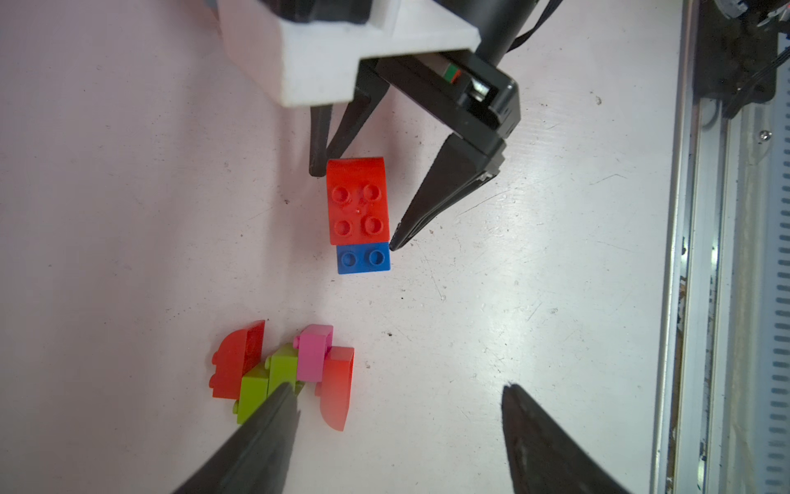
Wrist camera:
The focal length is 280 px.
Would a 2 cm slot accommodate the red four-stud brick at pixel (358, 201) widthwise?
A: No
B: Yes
A
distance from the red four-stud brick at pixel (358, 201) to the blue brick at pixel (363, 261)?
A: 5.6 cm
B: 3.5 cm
B
